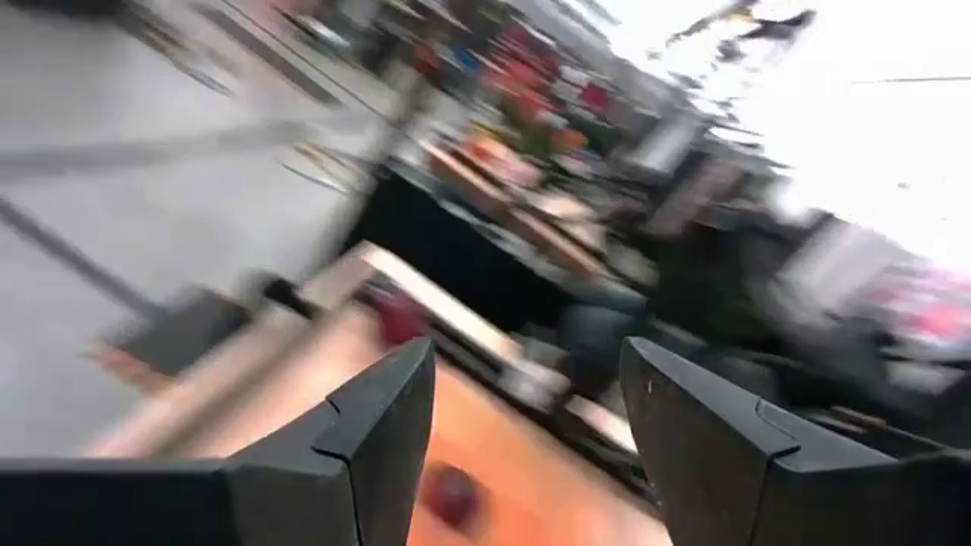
What's the move from fingertips to the dark red beet at <449, 495>, per gripper axis? (in cm) Positive means right and down and forward.
[-4.9, +30.8, +28.1]
